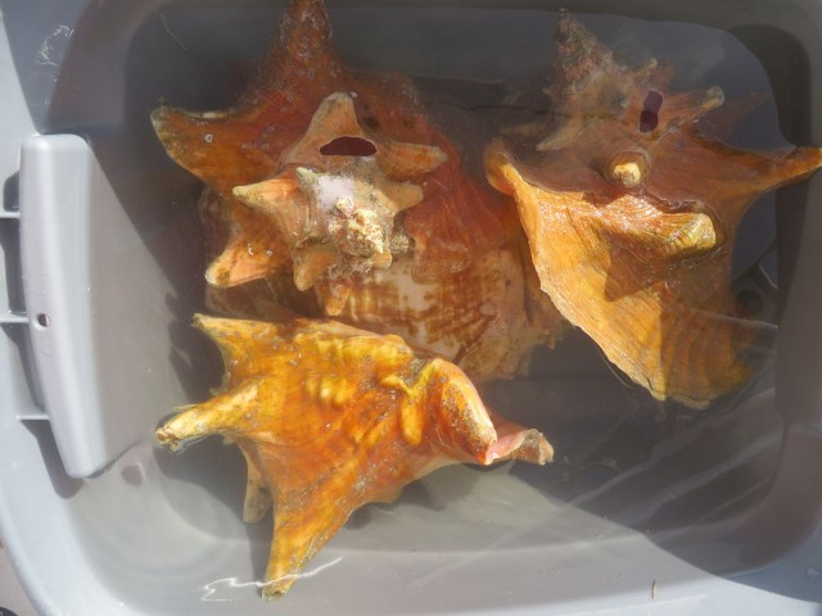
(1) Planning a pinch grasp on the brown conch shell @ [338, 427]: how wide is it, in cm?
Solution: Looks like 14.0 centimeters.
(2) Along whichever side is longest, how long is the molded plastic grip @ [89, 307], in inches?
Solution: Roughly 6.5 inches.
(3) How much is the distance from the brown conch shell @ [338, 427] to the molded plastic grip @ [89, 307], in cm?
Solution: That's roughly 14.0 centimeters.
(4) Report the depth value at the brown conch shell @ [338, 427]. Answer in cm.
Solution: The depth is 47.2 centimeters.
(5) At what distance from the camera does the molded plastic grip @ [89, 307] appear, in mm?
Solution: I'd estimate 473 millimeters.
